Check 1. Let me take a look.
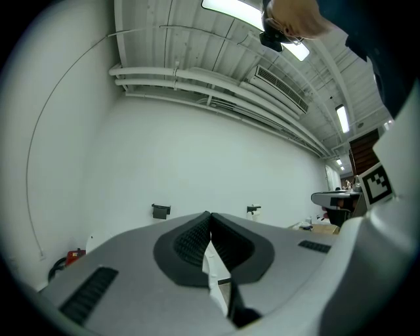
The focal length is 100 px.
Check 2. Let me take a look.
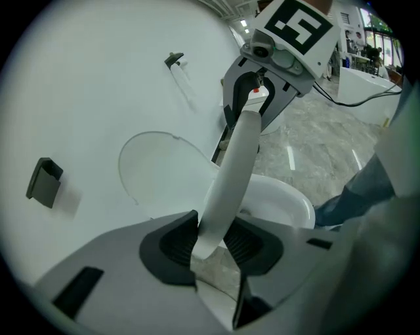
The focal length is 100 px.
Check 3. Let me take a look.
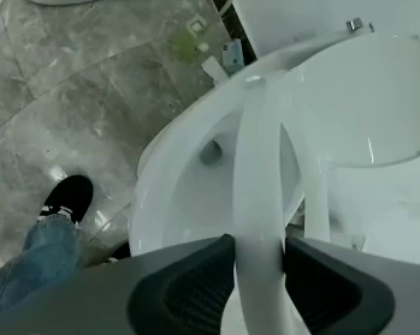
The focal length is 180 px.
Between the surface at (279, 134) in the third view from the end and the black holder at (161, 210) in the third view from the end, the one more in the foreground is the black holder at (161, 210) in the third view from the end.
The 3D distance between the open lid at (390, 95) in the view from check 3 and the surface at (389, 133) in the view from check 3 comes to 0.10m.
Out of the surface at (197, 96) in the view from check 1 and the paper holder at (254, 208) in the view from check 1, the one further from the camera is the surface at (197, 96) in the view from check 1.
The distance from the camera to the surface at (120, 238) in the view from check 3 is 0.57m.
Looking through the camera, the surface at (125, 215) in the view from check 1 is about 0.78m away.
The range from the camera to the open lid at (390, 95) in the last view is 0.26m.
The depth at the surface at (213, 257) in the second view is 0.61m.
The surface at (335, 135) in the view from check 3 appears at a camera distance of 0.40m.
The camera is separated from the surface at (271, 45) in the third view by 0.65m.
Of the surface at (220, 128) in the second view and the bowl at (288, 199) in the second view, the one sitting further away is the surface at (220, 128) in the second view.
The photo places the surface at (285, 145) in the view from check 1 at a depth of 1.89m.
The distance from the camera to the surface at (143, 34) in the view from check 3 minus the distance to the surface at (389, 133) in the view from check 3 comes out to 0.24m.
